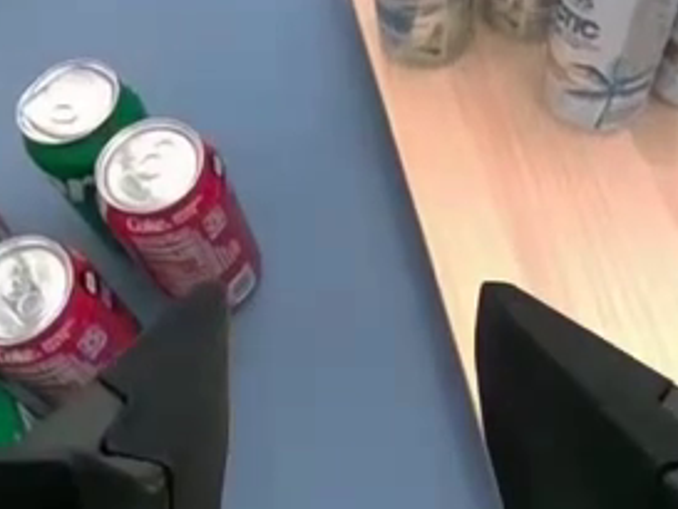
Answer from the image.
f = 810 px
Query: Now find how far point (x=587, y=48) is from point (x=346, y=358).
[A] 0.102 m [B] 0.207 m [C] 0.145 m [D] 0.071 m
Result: B
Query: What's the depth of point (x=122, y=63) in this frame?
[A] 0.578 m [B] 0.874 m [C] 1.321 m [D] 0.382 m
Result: A
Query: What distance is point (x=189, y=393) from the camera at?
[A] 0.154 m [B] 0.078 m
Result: B
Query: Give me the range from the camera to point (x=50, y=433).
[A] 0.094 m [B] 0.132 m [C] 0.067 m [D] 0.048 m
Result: C
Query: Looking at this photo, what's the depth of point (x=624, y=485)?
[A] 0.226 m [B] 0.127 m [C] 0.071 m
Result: C
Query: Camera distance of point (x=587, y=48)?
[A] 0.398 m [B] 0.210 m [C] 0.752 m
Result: A
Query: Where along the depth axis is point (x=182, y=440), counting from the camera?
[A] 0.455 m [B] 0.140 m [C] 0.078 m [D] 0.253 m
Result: C
